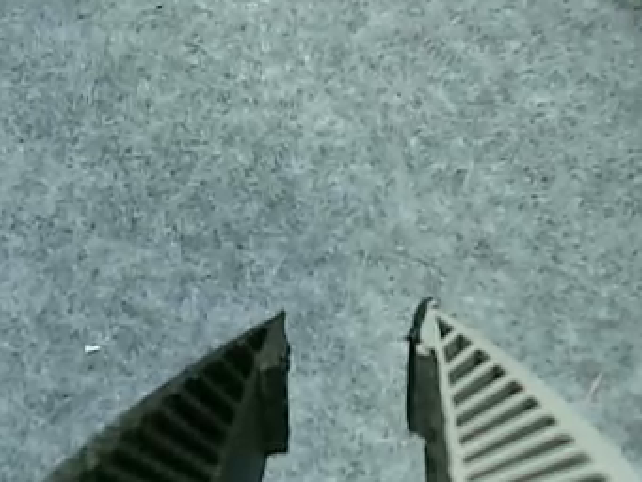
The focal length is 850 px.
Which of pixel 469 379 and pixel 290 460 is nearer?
pixel 469 379

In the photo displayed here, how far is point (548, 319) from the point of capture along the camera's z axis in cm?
16.3

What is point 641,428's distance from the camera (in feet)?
0.511

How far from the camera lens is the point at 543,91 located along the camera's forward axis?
0.172 metres

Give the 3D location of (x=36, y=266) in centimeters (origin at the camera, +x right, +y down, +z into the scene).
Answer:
(-6.2, 0.5, 18.6)

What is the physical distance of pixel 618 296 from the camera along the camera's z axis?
16.1cm

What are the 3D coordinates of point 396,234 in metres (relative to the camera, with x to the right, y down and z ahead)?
(0.015, -0.001, 0.172)

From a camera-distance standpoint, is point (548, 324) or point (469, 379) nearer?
point (469, 379)

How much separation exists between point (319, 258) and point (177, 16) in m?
0.066

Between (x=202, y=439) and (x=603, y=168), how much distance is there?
0.101 meters

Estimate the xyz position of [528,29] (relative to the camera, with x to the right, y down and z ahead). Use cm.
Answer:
(4.3, -4.4, 17.5)

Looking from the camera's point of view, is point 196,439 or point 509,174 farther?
point 509,174

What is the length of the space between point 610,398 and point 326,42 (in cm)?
9.3

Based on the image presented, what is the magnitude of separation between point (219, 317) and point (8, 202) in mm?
56

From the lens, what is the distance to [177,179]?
0.184 m

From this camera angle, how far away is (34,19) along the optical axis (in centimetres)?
19.9

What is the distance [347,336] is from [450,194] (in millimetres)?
35

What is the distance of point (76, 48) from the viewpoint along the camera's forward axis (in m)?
0.195

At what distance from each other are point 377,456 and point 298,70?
0.082 metres

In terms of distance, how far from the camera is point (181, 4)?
0.630 feet

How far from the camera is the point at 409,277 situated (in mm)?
169
